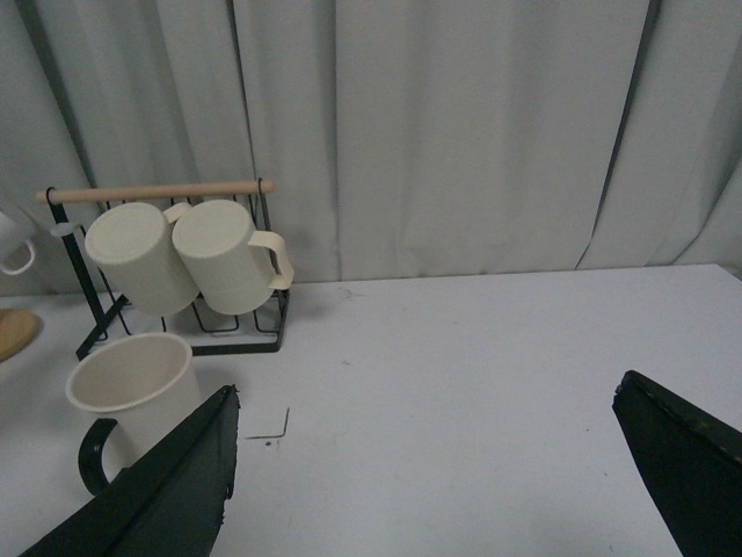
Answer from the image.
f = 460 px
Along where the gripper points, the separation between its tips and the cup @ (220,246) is 30.6 centimeters.
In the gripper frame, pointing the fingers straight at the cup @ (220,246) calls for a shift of 14.7 centimeters to the left and 11.2 centimeters down.
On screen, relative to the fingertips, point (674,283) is higher.
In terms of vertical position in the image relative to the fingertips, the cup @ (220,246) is further up.
